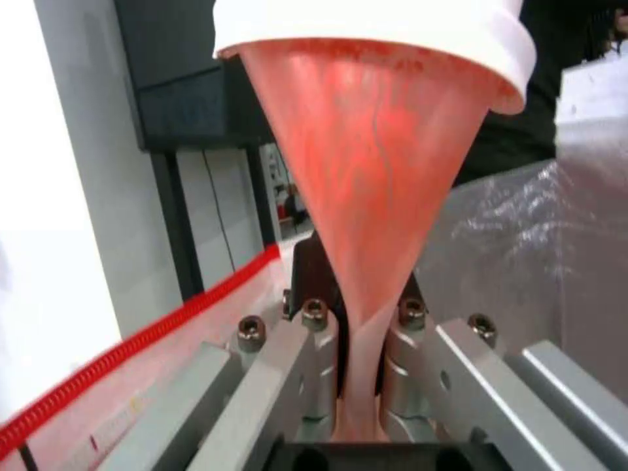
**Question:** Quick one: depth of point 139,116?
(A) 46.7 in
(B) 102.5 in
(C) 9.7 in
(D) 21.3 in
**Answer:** D

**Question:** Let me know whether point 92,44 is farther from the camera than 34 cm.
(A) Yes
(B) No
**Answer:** A

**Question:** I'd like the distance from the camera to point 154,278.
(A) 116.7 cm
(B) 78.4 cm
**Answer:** B

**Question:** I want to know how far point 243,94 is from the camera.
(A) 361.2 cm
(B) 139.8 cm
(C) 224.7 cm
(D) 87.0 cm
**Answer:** D

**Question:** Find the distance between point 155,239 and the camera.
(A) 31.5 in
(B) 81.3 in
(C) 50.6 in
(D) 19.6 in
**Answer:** A

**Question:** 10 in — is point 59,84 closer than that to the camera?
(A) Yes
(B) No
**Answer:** B

